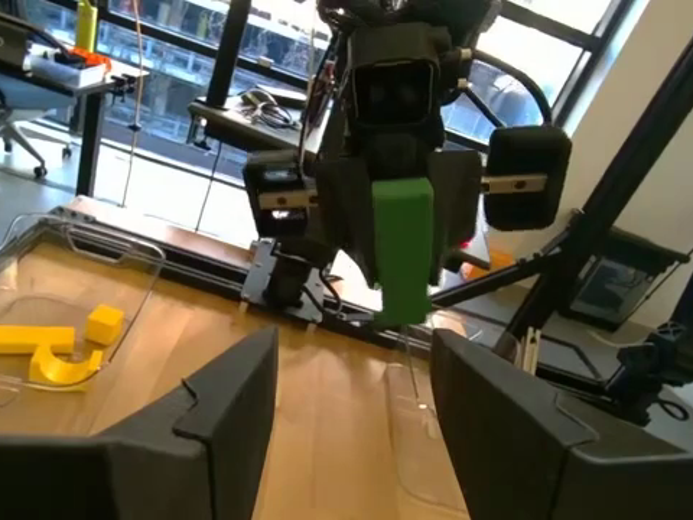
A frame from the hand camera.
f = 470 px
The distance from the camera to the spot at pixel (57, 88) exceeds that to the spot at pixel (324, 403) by 1.08 m.
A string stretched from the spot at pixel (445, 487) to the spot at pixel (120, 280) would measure 0.51 m.
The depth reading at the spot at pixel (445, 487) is 0.55 m.
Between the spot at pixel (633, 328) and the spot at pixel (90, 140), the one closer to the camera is the spot at pixel (90, 140).
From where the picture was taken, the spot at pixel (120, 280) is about 0.65 m away.
